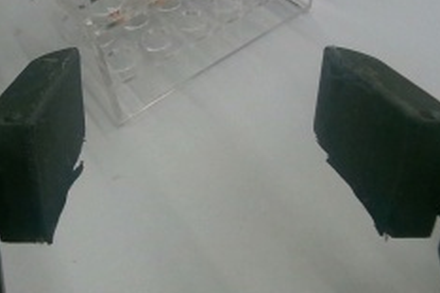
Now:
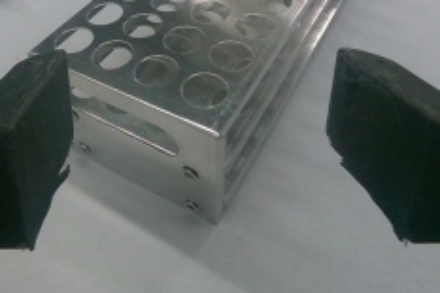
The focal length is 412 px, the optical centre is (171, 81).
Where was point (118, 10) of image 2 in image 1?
out of view
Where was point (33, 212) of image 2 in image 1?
on the gripper
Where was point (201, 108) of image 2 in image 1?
out of view
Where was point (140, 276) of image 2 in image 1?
out of view
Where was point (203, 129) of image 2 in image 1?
out of view
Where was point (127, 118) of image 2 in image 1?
out of view
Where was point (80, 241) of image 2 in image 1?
out of view
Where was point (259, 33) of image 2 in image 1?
out of view
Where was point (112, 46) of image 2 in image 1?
out of view
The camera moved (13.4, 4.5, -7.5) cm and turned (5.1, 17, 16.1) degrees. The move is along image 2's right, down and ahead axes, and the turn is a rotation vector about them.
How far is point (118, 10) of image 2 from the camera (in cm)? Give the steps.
Match in image 1: out of view, so can't triangulate
Depth ≈ 21.1 cm
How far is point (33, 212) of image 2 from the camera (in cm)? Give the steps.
Match in image 1: it moves with the camera, so can't triangulate
Depth ≈ 7.4 cm
